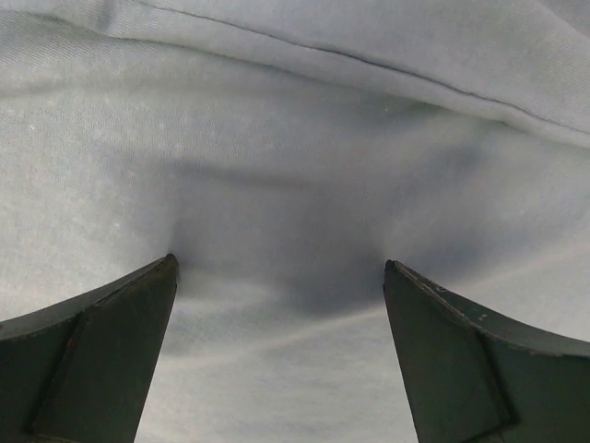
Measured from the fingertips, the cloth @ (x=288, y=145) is 50 mm away.
